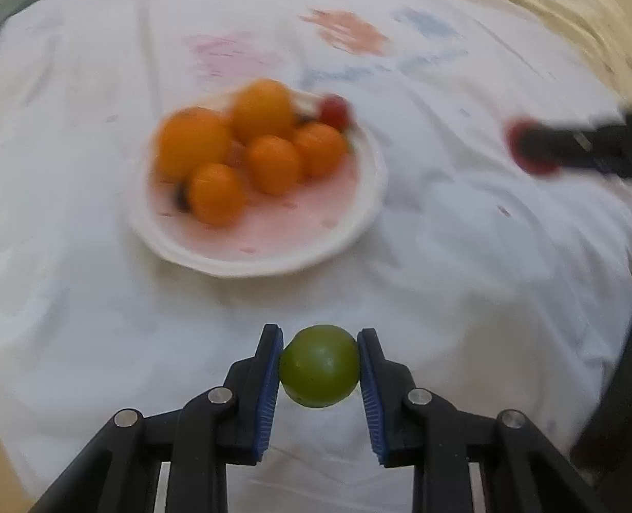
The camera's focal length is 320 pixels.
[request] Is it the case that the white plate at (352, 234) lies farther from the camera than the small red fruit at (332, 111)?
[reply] No.
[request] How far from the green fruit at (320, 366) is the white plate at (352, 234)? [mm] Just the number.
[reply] 112
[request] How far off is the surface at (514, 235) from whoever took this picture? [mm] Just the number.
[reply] 224
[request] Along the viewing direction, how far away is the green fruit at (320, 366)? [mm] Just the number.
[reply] 104
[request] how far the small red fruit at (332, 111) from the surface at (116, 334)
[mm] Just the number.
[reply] 233
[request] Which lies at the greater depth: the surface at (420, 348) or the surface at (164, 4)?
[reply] surface at (164, 4)
